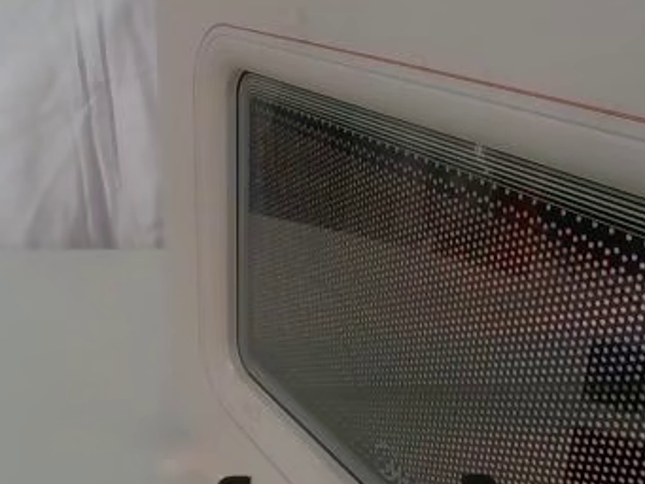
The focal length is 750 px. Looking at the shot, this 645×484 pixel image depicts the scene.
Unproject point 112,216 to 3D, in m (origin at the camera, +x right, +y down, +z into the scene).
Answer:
(-0.192, -0.023, 0.684)

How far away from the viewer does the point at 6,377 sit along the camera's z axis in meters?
0.439

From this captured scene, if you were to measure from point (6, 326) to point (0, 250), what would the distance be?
144mm

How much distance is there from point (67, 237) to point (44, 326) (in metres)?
0.201

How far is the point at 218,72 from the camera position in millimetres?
276

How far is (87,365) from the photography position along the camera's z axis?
451mm

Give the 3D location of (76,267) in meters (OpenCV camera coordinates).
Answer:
(-0.194, 0.020, 0.590)

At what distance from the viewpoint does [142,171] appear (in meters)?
0.671

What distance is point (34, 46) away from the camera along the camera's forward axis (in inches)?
24.66

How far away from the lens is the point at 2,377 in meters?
0.439

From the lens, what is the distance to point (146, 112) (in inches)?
25.69

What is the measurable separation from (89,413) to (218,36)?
0.774 ft

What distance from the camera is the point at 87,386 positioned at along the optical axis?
43.2 centimetres

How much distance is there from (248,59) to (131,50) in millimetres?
417

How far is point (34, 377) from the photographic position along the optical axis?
43.9 cm

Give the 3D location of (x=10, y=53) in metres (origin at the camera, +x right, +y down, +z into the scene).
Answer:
(-0.263, -0.158, 0.626)

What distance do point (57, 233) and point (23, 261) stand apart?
3.39 inches

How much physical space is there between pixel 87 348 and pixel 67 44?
291 millimetres
